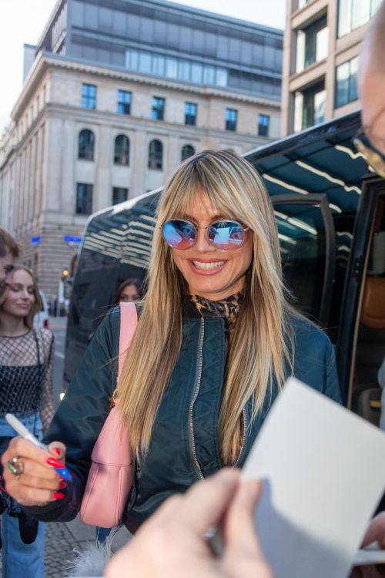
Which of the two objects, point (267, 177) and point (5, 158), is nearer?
point (267, 177)

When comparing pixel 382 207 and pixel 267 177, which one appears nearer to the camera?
pixel 382 207

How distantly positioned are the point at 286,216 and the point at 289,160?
1.21 ft

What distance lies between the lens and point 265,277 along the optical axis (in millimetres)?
1862

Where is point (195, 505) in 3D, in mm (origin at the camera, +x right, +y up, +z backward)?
(4, -229, -632)

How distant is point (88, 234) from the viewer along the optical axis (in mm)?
8328

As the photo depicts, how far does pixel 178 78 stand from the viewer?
156 ft

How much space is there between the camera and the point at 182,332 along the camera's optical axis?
1.81 m

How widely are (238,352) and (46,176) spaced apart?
43.1 meters

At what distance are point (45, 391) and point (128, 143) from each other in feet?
140

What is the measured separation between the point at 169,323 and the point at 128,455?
41cm

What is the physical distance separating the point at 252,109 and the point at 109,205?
14.5 meters

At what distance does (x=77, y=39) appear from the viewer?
156 feet

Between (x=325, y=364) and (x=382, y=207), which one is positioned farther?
(x=382, y=207)

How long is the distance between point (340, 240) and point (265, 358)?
190 centimetres

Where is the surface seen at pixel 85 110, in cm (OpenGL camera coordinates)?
(-771, 1289, -4312)

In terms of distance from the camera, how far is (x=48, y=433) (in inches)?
68.2

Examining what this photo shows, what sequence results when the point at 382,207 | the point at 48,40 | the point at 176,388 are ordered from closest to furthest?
the point at 176,388 < the point at 382,207 < the point at 48,40

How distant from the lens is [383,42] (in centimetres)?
96

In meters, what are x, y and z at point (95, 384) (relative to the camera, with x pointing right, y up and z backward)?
(-0.28, -0.28, -1.74)

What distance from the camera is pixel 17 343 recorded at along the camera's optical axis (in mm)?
3891

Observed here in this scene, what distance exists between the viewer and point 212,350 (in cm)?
173

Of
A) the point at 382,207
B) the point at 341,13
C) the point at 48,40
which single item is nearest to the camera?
the point at 382,207
